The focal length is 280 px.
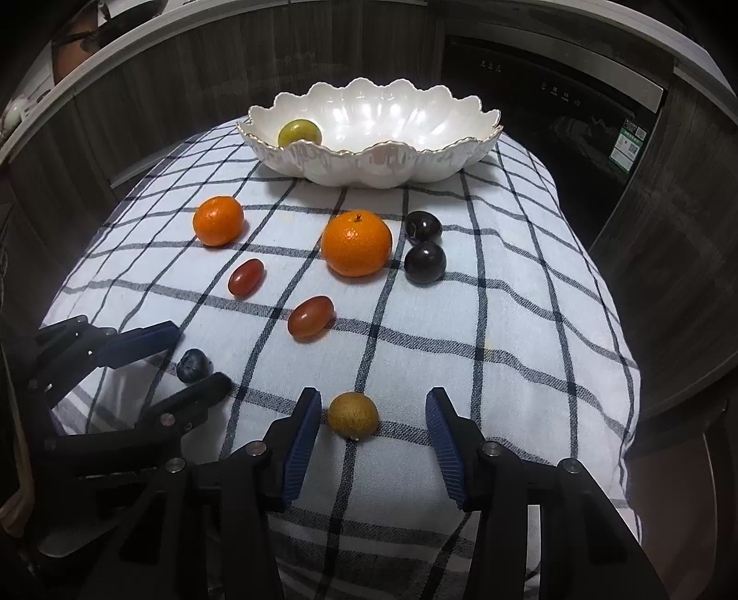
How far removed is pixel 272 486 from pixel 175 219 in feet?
0.95

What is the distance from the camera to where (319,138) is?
25.3 centimetres

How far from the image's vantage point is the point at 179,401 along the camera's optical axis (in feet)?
0.34

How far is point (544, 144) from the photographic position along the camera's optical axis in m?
0.40

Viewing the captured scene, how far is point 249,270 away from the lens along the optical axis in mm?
174

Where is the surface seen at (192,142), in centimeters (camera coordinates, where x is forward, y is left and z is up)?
(35.3, 31.7, 30.9)

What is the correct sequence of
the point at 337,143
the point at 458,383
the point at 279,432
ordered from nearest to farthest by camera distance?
the point at 279,432, the point at 458,383, the point at 337,143

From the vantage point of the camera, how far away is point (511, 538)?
3.9 cm

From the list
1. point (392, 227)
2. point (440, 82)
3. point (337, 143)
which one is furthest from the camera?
point (440, 82)

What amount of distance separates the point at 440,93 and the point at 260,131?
24.6 centimetres

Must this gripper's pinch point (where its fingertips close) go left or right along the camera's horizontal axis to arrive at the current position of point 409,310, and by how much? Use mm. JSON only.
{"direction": "right", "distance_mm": 21}

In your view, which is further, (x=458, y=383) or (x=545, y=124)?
(x=545, y=124)

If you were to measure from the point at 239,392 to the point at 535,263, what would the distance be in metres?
0.22

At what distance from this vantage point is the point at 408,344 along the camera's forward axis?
0.16m

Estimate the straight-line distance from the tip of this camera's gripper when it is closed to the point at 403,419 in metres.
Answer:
0.02

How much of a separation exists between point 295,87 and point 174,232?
0.59 m

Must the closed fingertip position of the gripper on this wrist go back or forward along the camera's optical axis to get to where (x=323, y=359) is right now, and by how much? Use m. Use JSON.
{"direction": "forward", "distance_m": 0.024}

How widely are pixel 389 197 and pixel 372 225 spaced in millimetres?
92

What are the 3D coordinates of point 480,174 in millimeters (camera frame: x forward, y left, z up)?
(267, -118, 158)

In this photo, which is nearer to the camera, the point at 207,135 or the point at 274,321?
the point at 274,321

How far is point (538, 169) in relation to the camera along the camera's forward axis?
0.974 ft

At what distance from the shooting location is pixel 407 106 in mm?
319

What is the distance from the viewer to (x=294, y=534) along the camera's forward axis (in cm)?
10.1

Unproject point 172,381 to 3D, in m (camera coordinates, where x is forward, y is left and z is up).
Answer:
(0.140, 0.123, -0.039)

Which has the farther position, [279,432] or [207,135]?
[207,135]

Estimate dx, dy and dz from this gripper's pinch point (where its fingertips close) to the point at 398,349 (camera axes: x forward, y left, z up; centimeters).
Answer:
(2.7, -1.3, 1.9)

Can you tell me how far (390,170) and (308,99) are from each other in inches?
9.76
